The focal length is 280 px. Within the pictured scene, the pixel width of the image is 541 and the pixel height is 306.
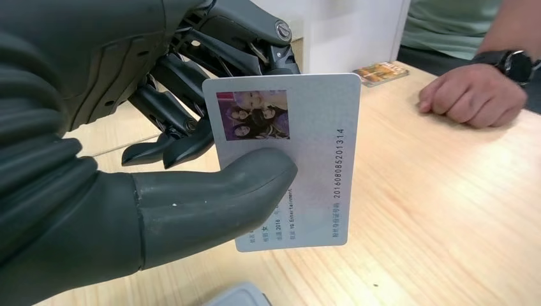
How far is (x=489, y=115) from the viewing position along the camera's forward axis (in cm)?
33.9

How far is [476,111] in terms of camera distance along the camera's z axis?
0.343 m

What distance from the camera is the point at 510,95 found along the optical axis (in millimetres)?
332
